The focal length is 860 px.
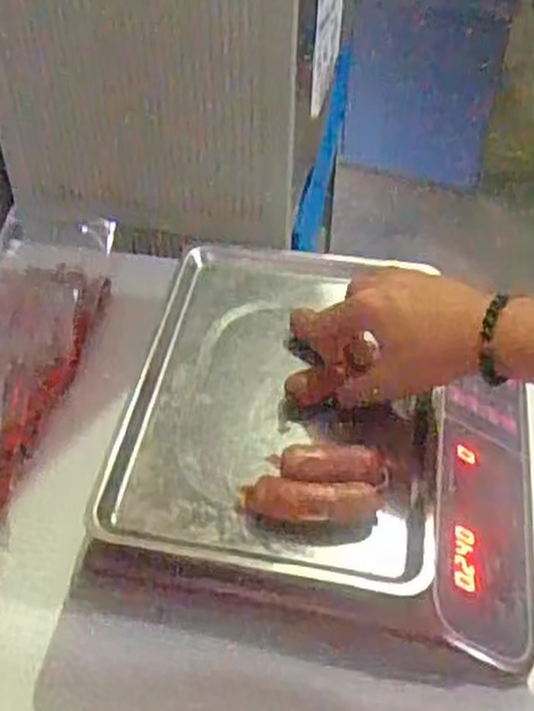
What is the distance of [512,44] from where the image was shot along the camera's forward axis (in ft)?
7.504

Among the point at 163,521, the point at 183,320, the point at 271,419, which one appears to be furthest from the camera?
the point at 183,320

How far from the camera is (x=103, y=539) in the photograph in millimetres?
580

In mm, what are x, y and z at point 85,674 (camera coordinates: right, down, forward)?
(-135, 234, 633)

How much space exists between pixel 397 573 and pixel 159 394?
22.3 cm

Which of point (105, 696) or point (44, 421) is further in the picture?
point (44, 421)

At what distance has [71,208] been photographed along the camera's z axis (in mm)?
1011

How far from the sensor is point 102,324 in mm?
848

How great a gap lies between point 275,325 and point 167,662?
28.3cm

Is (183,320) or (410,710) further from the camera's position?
(183,320)

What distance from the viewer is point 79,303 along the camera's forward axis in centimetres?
84.5

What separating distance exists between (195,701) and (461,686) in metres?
0.192

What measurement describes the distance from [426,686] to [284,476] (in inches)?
7.31

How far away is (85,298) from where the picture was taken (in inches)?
33.55

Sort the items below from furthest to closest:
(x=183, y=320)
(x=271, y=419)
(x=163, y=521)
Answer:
(x=183, y=320), (x=271, y=419), (x=163, y=521)

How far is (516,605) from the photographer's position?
24.71 inches

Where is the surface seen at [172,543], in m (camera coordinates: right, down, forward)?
(-0.066, 0.128, 0.588)

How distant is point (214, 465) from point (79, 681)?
0.186 m

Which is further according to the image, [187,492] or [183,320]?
[183,320]

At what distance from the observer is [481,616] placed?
0.614m

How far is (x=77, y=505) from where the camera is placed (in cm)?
75.1

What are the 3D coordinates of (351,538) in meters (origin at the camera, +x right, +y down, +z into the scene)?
(0.056, 0.125, 0.602)

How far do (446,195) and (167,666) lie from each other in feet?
5.890
